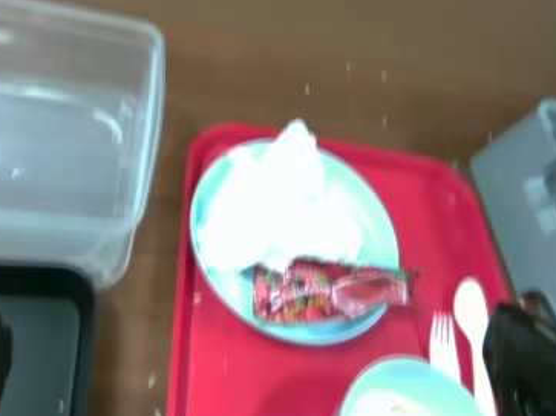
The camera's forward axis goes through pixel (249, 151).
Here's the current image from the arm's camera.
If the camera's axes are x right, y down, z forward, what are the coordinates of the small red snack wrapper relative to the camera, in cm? (6.0, 11.1, 39.1)
